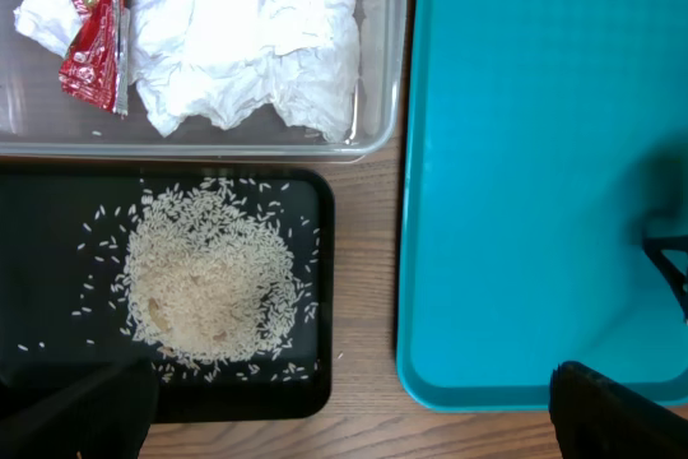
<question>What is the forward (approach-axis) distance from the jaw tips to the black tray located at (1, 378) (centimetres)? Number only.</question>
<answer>16.5</answer>
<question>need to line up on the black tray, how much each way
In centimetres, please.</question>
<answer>left: 27.6 and down: 17.2</answer>
